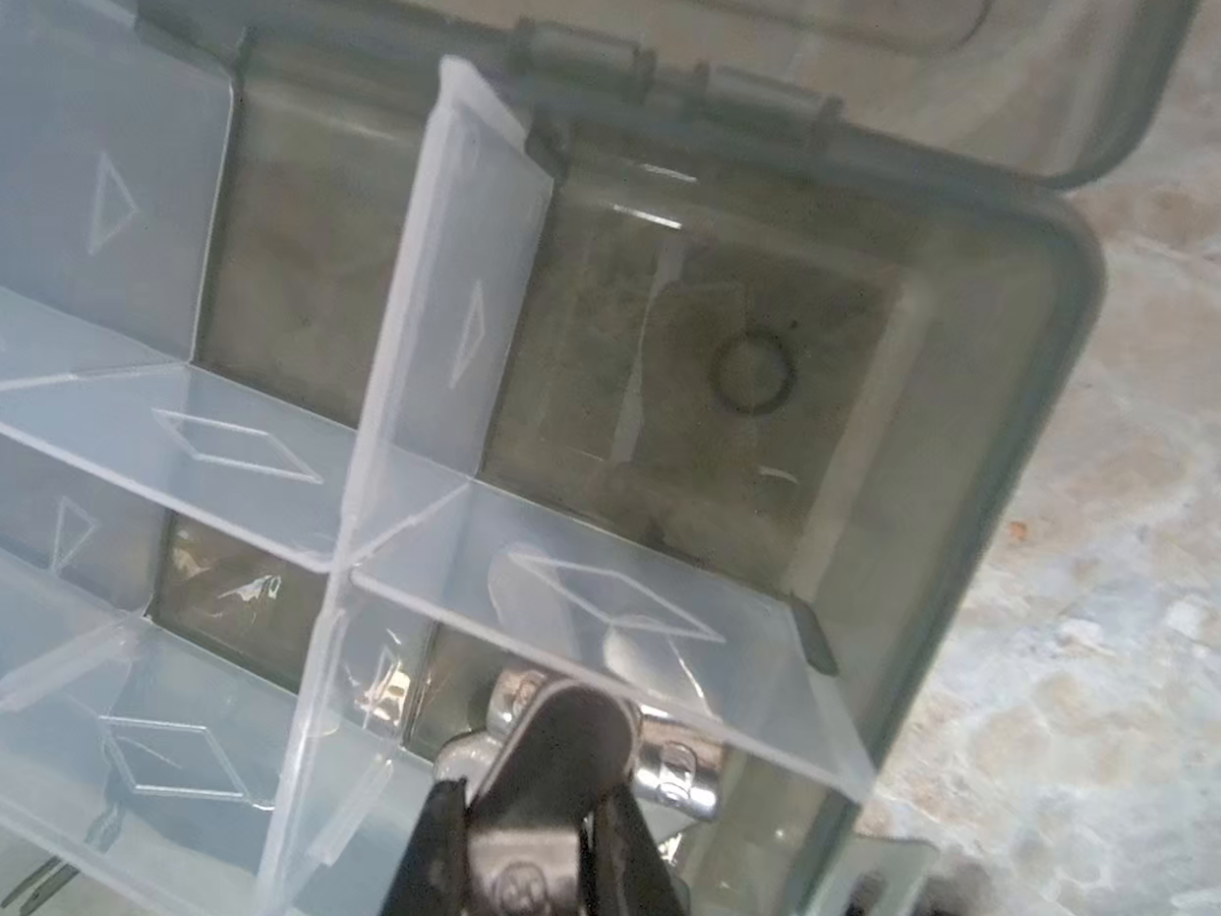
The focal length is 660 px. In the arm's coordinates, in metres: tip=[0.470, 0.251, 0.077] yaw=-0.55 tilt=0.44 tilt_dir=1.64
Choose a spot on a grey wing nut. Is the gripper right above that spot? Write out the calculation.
Grey wing nut: pixel (553, 729)
Going straight down, the gripper lands at: (524, 823)
Gap right in the picture ≈ 0.004 m
Gap up in the picture ≈ 0.016 m
Picture right, in the arm's axes = (cos(yaw), sin(yaw)) = (cos(-0.55), sin(-0.55)) = (0.853, -0.523)
Picture up, in the arm's axes = (-sin(yaw), cos(yaw)) = (0.523, 0.853)
Move = gap right · picture right + gap up · picture up = 0.004 · (0.853, -0.523) + 0.016 · (0.523, 0.853) = (0.012, 0.012) m
Target = tip + move = (0.470, 0.251) + (0.012, 0.012) = (0.482, 0.263) m
Length of the move = √(0.012² + 0.012²) = 0.017 m
Lined up (within 0.02 m)? 0.017 < 0.02, so yes
